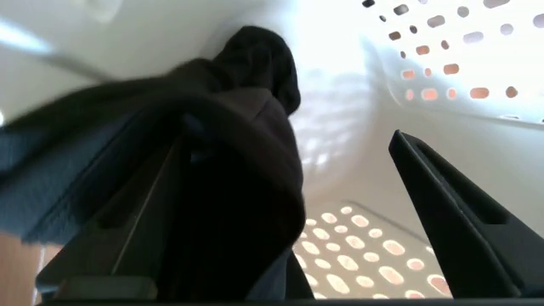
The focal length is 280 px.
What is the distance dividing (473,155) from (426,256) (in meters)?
0.140

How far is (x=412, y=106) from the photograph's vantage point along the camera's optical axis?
1.342 feet

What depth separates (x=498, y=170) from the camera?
11.98 inches

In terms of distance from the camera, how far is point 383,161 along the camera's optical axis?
1.330 ft

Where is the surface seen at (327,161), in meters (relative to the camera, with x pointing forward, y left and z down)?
(0.436, -0.089, 0.014)

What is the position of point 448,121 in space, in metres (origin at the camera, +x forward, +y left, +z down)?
(0.366, -0.236, -0.041)

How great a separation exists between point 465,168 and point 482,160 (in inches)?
0.76

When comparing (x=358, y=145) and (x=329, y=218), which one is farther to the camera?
(x=358, y=145)

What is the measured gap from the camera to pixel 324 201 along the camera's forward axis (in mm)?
426

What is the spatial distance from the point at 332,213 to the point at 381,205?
0.067 meters

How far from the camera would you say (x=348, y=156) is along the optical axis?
17.34 inches

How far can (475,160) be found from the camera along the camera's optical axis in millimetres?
325

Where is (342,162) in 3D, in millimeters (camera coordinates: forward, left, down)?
(440, -113, 15)

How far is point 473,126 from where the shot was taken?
0.341m

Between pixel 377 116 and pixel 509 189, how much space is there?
196 millimetres

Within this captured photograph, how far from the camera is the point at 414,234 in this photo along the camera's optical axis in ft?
1.028

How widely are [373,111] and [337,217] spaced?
0.178m

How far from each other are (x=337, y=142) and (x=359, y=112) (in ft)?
0.193

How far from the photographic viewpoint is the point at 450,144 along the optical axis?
1.157ft
